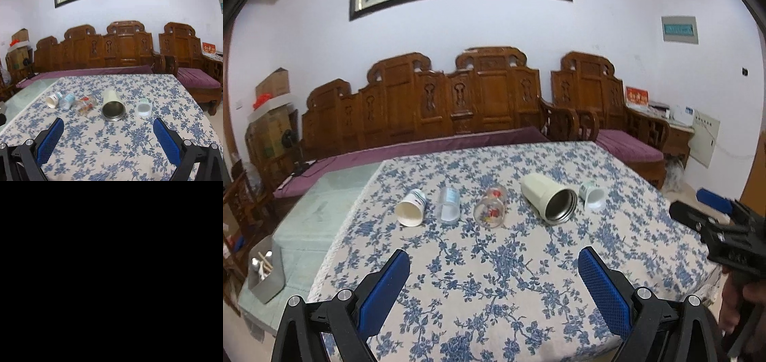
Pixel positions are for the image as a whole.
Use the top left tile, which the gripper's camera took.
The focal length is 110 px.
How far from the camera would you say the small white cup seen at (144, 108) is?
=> 41.3 cm
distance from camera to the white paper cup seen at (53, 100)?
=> 50.7 cm
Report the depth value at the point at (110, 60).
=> 149.4 cm
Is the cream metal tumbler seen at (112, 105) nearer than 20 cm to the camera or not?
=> Nope
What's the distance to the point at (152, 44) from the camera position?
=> 133.5 cm
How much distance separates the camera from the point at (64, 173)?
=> 22.5 cm
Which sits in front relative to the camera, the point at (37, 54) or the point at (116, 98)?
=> The point at (116, 98)
